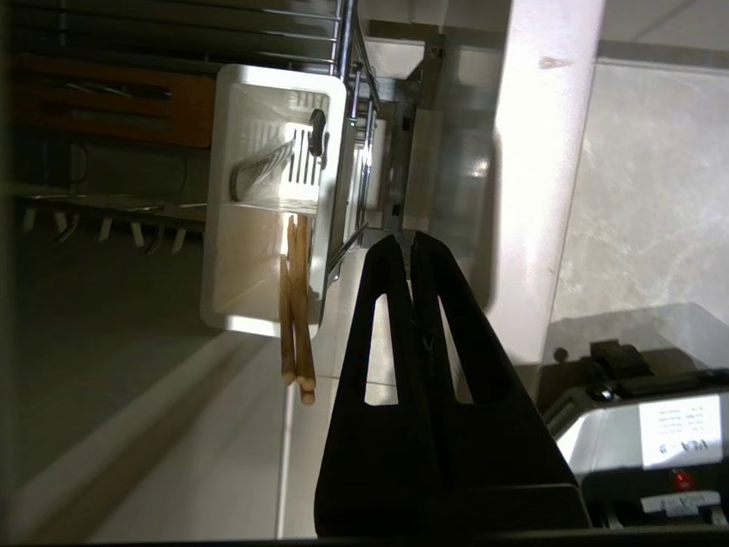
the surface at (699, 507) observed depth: 25.7 inches
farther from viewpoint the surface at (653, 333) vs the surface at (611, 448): the surface at (653, 333)
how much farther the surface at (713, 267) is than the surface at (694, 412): 7.6 inches
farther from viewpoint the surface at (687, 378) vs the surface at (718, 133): the surface at (718, 133)
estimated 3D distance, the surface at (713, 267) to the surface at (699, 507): 15.4 inches
